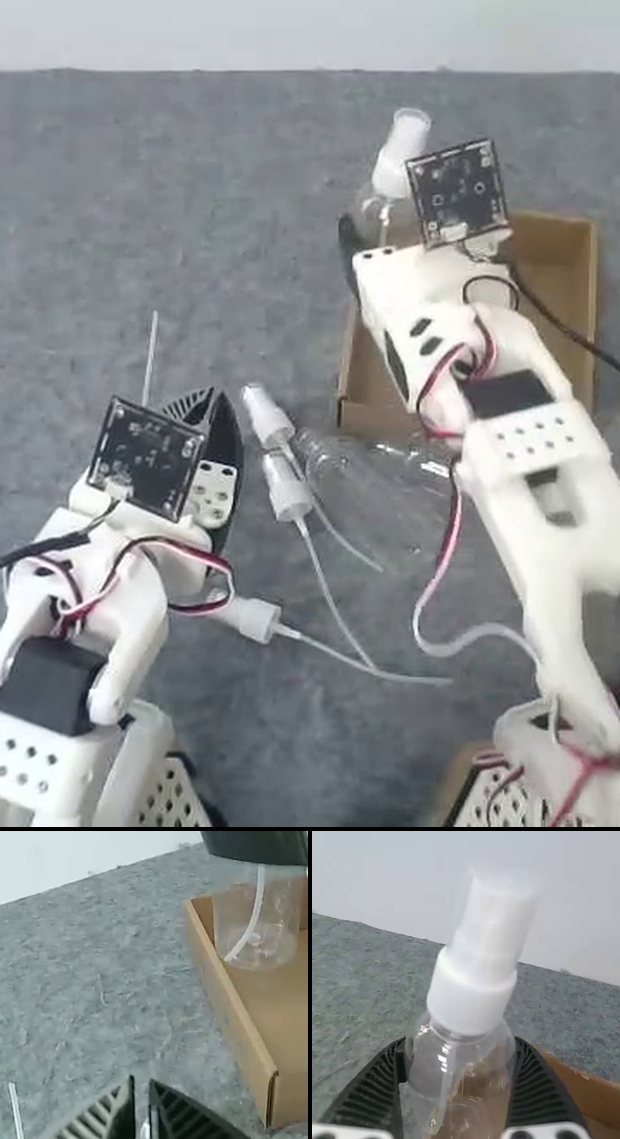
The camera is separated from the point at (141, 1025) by 35.8 cm.
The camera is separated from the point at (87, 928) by 46.9 cm.
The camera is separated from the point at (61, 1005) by 39.4 cm.
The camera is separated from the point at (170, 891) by 49.7 cm.
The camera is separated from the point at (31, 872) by 55.3 cm.
